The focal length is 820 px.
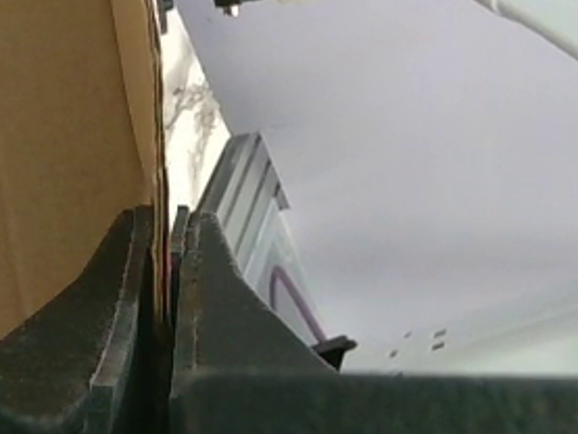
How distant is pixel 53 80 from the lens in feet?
0.474

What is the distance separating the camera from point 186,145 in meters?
0.651

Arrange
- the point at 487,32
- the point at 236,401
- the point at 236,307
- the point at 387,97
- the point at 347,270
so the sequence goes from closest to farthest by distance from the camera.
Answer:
the point at 236,401, the point at 236,307, the point at 487,32, the point at 387,97, the point at 347,270

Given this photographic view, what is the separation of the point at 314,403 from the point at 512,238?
2.594 ft

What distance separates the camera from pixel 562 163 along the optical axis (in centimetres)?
73.4

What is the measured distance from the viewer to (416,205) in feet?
2.603

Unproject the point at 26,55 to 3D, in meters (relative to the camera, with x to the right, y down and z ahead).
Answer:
(-0.048, -0.029, 0.143)

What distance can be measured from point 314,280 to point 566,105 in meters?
0.319

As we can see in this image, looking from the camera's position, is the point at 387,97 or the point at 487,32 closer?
the point at 487,32

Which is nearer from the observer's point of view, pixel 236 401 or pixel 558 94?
pixel 236 401

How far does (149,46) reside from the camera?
123 millimetres

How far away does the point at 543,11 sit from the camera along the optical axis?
0.332 metres

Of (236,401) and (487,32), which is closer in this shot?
(236,401)

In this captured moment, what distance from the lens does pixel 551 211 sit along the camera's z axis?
2.522ft

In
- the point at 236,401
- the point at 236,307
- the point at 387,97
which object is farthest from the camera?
the point at 387,97

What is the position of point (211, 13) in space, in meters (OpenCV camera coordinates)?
(-0.067, -0.175, 0.689)

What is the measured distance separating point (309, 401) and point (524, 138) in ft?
2.373

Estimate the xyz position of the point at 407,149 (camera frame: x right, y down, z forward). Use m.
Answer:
(0.106, -0.063, 0.754)

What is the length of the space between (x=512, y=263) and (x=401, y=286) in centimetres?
11.3

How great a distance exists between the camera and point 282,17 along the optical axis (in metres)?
0.686

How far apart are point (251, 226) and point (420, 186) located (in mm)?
163

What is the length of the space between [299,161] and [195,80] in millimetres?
151

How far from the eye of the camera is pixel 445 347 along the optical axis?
480 millimetres
